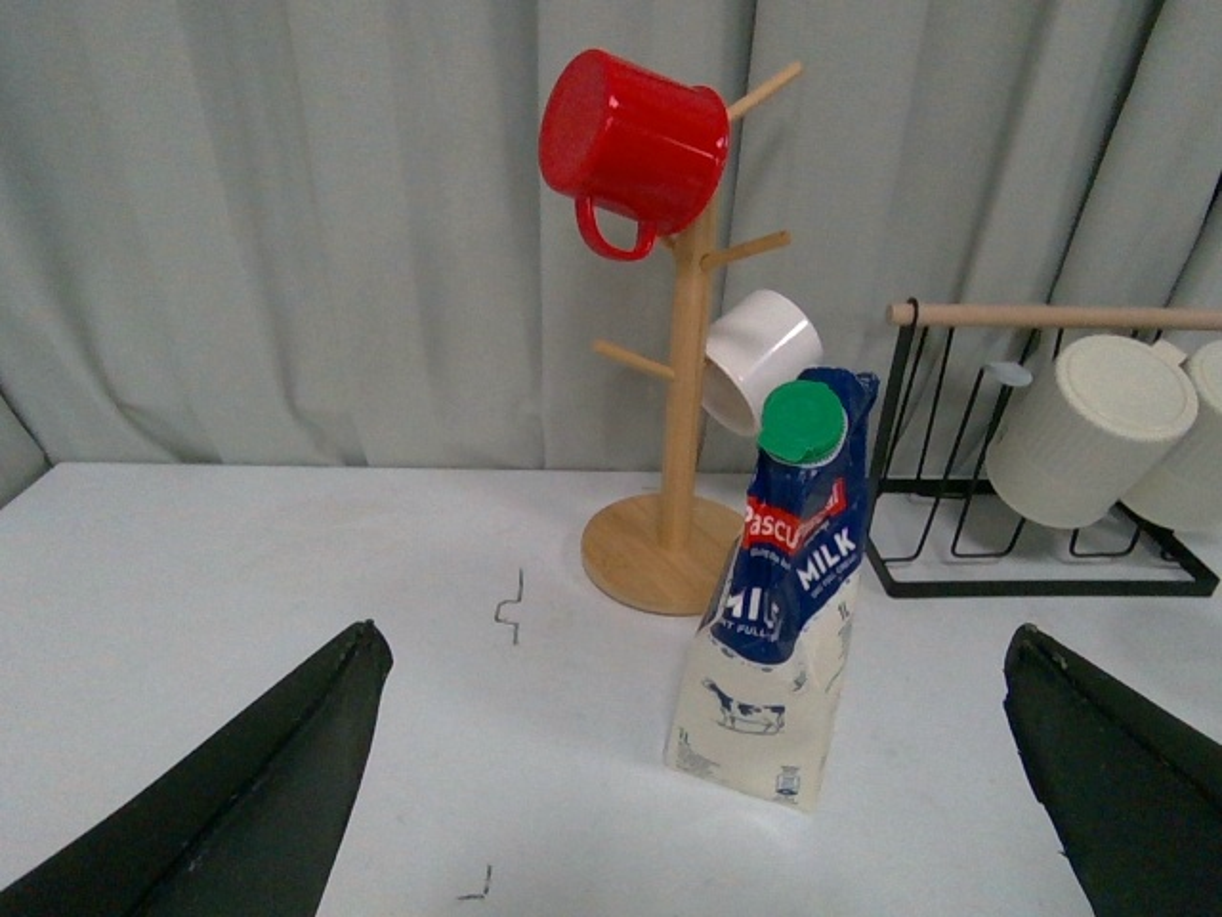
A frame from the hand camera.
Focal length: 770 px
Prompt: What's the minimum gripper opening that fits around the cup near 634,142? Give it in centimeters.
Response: approx. 9.1 cm

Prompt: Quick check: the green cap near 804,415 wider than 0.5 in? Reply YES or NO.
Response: YES

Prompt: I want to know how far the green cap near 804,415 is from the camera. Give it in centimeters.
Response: approx. 28.2 cm

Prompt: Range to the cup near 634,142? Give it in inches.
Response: approx. 13.5 in

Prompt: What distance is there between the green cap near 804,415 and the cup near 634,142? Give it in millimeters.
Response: approx. 155 mm

